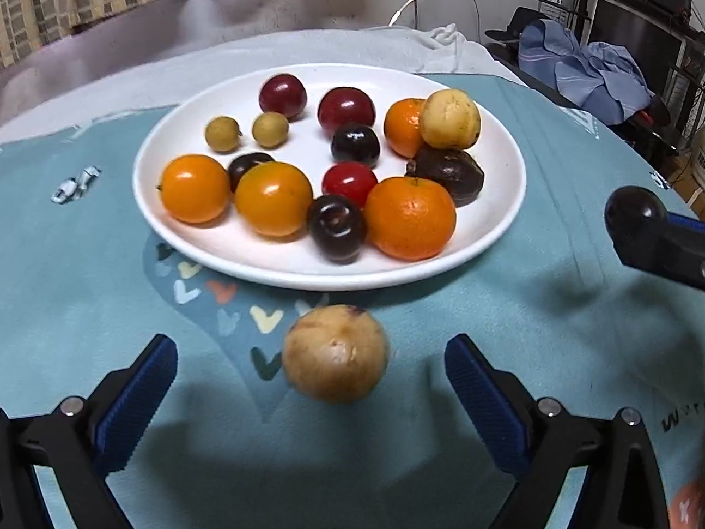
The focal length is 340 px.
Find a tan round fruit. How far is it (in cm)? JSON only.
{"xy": [335, 354], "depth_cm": 11.2}
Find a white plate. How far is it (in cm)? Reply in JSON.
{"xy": [489, 233], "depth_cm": 13.4}
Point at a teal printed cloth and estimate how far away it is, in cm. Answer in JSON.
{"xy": [38, 304], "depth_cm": 15.4}
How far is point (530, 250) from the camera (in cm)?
16.7
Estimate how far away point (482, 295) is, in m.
0.147
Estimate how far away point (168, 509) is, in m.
0.091
